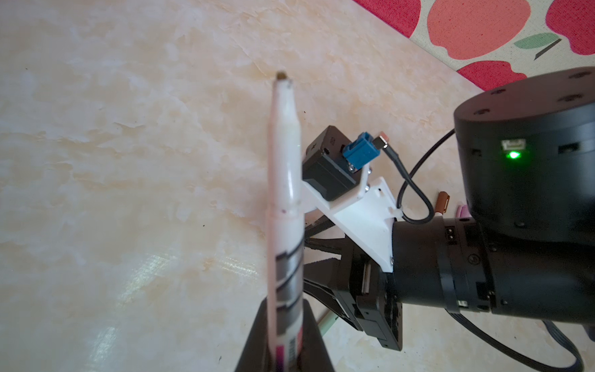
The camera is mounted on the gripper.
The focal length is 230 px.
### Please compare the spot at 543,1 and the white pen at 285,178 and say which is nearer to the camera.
white pen at 285,178

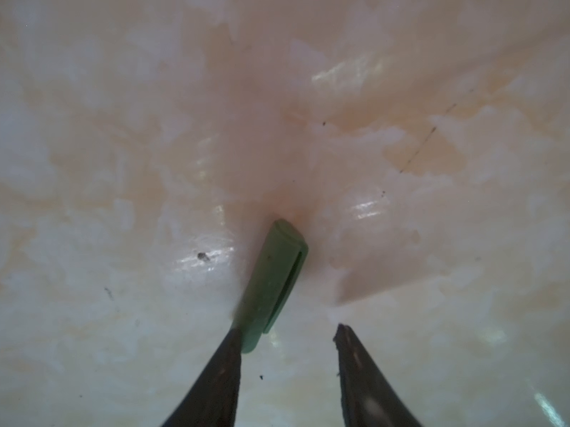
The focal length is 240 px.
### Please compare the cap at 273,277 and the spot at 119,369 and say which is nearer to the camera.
cap at 273,277

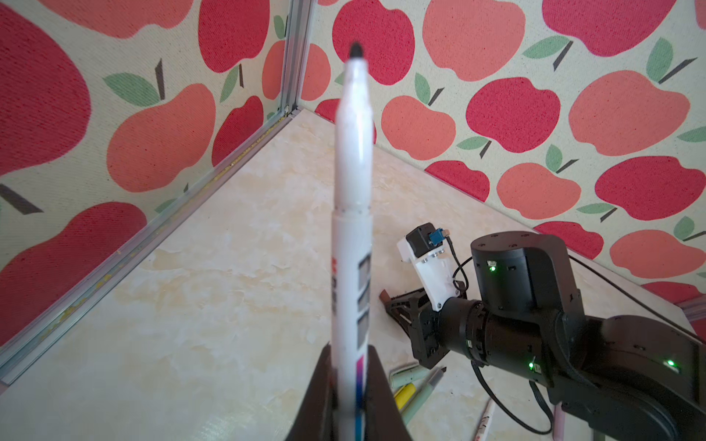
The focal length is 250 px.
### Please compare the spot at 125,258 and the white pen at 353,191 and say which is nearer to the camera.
white pen at 353,191

